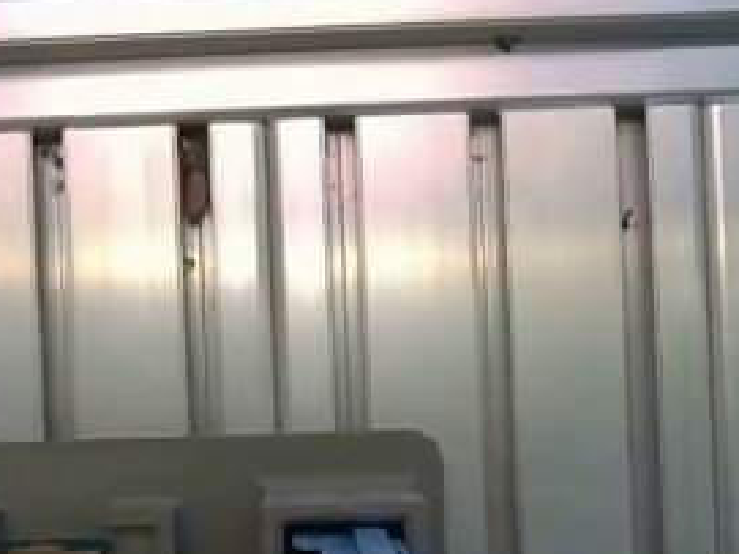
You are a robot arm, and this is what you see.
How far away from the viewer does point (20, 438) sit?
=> 0.287 m
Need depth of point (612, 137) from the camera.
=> 0.307 m
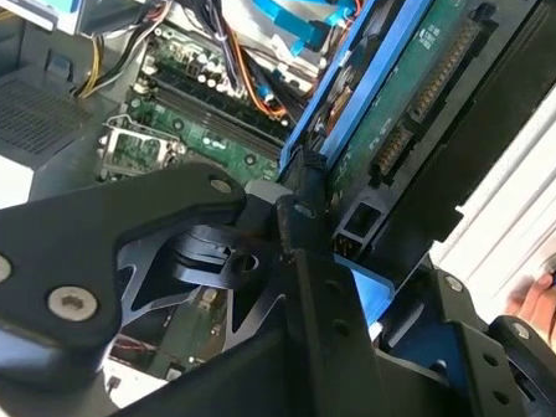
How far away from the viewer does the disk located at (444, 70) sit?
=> 0.106 m
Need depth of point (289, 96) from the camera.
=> 0.391 m
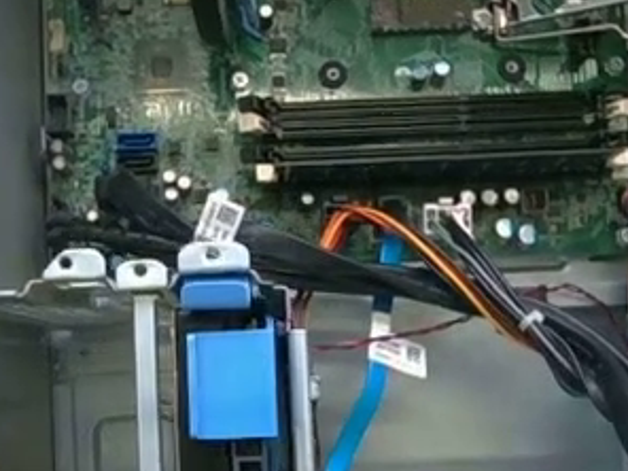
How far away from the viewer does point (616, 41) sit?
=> 0.366 m
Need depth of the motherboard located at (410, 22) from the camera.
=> 0.365 m
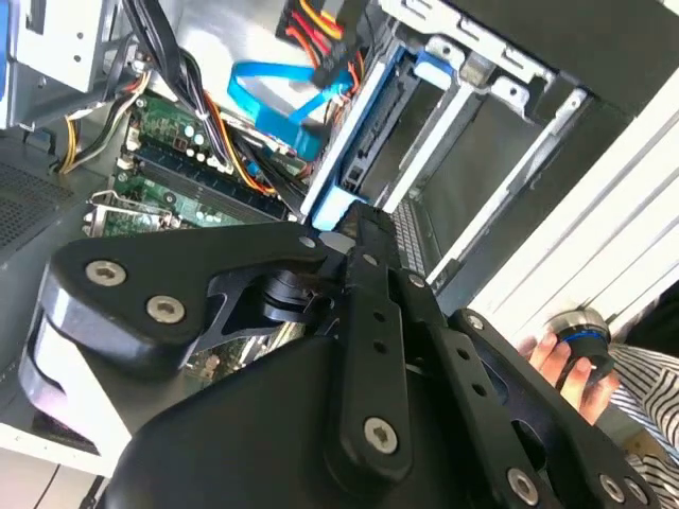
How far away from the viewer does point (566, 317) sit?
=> 0.448 m
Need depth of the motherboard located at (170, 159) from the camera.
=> 0.341 m
